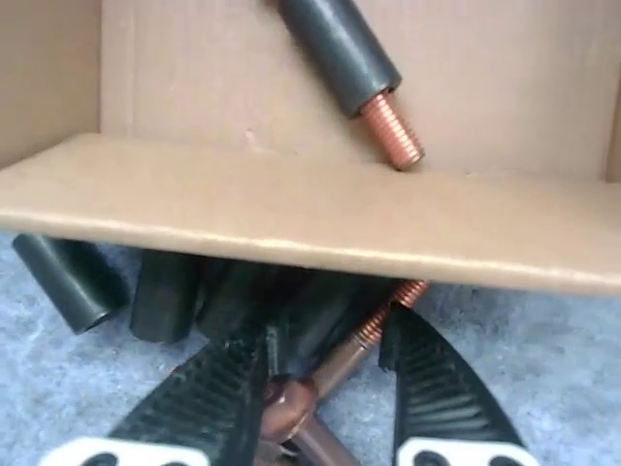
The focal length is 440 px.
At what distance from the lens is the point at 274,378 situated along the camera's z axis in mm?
117

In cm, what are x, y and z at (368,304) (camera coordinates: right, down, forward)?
(1.4, 2.2, 13.4)

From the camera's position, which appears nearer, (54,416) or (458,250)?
(458,250)

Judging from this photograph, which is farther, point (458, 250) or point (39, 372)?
point (39, 372)

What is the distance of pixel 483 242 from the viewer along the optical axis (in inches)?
3.25

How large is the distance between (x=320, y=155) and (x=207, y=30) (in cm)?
4.9

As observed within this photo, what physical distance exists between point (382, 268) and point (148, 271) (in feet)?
0.26

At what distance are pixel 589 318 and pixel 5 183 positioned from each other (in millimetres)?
153

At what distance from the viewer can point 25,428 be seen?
15.8 cm

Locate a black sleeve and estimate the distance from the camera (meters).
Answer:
(342, 49), 0.108 meters

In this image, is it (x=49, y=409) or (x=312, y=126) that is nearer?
(x=312, y=126)

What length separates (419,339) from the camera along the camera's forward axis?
0.356 feet

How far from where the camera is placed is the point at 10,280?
0.15 meters

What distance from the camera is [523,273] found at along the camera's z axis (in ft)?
0.25

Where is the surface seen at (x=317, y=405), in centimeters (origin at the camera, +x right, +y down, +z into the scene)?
(-0.1, 5.1, 13.0)

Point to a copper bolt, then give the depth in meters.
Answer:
(335, 369), 0.129 meters

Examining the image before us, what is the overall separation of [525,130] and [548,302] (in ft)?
0.16

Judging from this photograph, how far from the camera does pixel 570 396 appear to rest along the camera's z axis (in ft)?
0.43

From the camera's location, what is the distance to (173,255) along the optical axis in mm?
128
